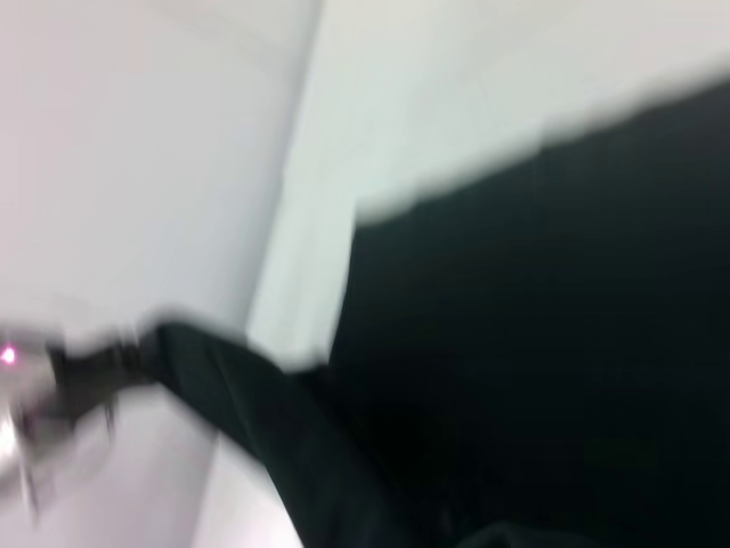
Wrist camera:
I'd like the distance from the camera to the surface at (437,248). Roughly 517 mm.
The surface at (234,262) vs the surface at (453,117): how much deeper into the scene is the first? Roughly 409 mm.
what's the real distance the surface at (230,33) to the surface at (209,467) Roughly 596 mm.
I'm trying to figure out how much farther back the surface at (230,33) is than the surface at (468,23). Any idea? Roughly 394 mm.
How far away from the viewer does the surface at (197,170) sit? Roughly 945 mm.
Please tell me the depth of the surface at (209,467) as seen from the camera. Roughly 930 mm.
